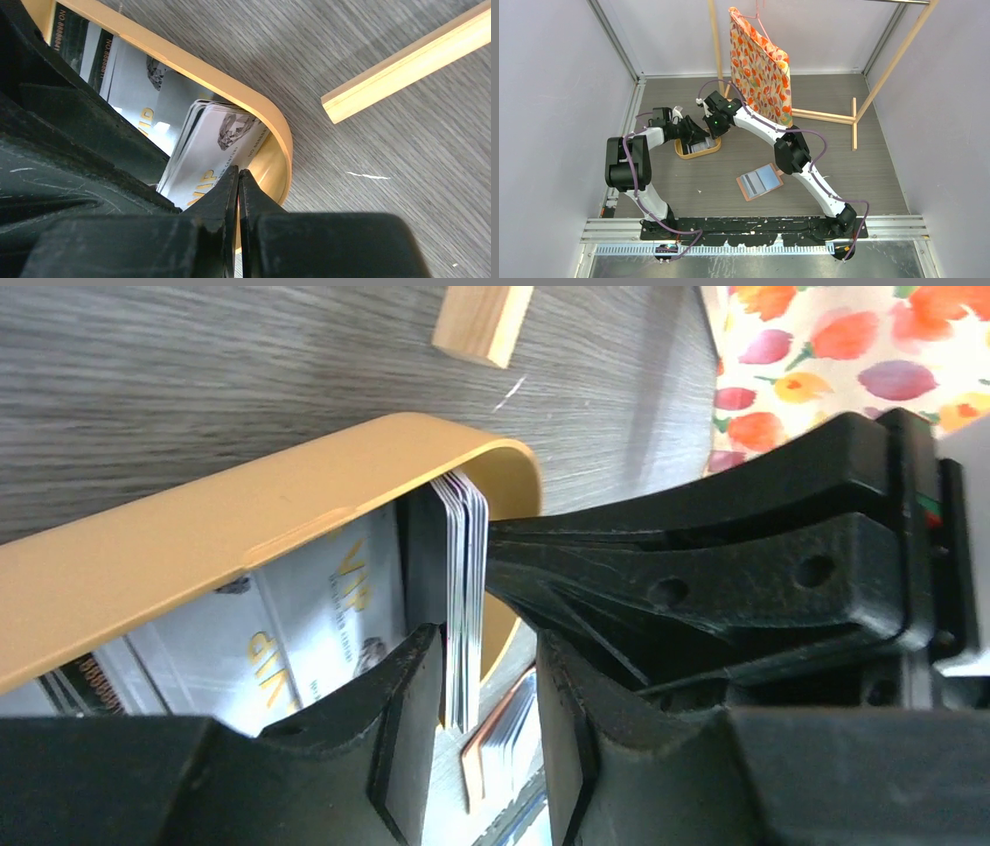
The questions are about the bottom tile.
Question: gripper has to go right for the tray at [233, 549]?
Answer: Nope

